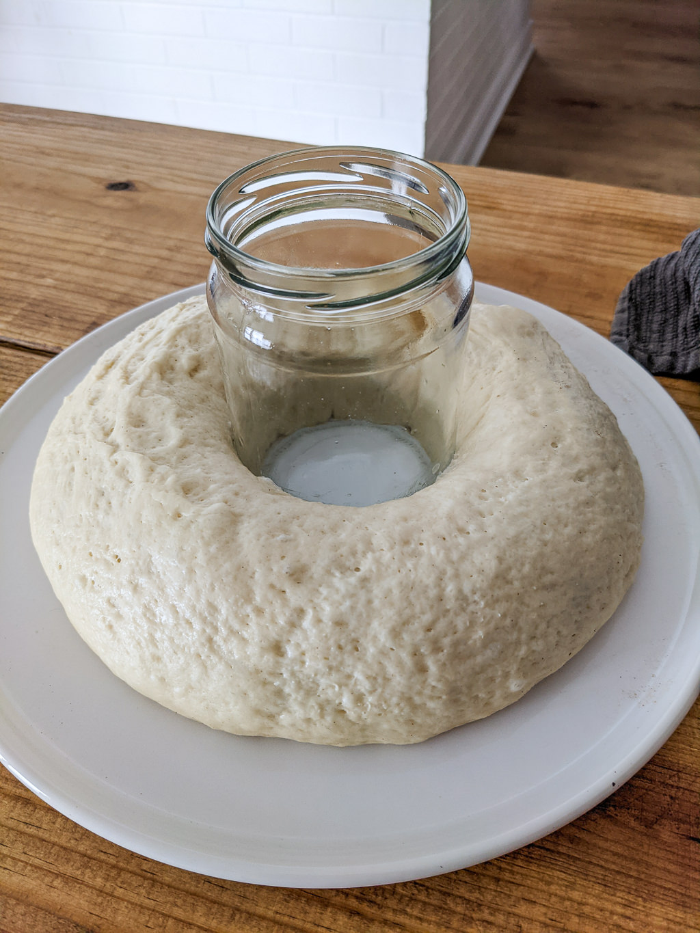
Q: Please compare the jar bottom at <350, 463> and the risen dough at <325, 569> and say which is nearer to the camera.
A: The risen dough.
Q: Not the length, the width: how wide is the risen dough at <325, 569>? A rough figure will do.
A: About 7 in.
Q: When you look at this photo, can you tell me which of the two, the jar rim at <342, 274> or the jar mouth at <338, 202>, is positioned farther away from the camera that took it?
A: The jar mouth.
